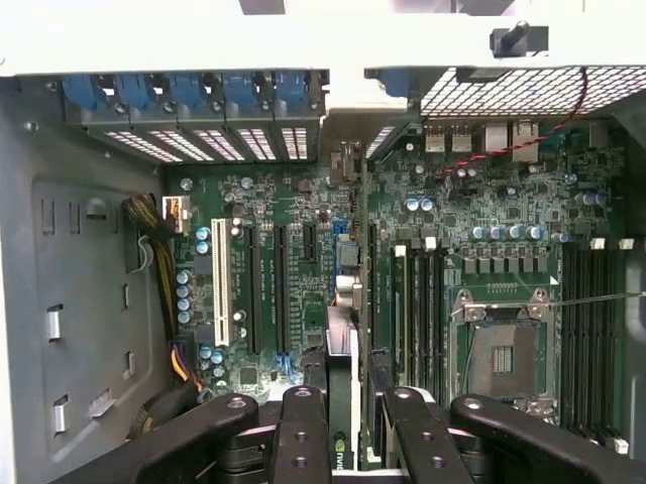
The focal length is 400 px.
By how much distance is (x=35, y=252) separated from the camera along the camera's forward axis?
0.15 meters

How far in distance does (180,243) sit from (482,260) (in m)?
0.21

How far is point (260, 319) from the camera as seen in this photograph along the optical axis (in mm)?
280

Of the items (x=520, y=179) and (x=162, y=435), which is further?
(x=520, y=179)

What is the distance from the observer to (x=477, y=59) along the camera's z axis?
0.13m

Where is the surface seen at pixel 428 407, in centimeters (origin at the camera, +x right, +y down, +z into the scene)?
(2.9, 4.4, 10.9)

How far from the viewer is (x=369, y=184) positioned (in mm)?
279

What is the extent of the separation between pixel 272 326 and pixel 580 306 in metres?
0.22

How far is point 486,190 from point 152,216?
0.718ft

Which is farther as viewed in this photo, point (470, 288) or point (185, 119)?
point (470, 288)

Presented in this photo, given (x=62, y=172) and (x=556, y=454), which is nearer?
(x=556, y=454)

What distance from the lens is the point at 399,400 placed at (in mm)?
105

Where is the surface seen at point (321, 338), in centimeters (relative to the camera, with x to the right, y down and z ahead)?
(0.0, 6.5, 28.0)

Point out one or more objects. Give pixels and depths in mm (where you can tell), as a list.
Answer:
- bare processor socket (502, 348): 285 mm
- gpu (343, 348)
- motherboard (304, 273): 280 mm

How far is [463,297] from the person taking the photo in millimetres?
284

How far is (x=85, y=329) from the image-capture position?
18.2 cm

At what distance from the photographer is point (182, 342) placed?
258mm

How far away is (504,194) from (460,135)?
2.18 inches
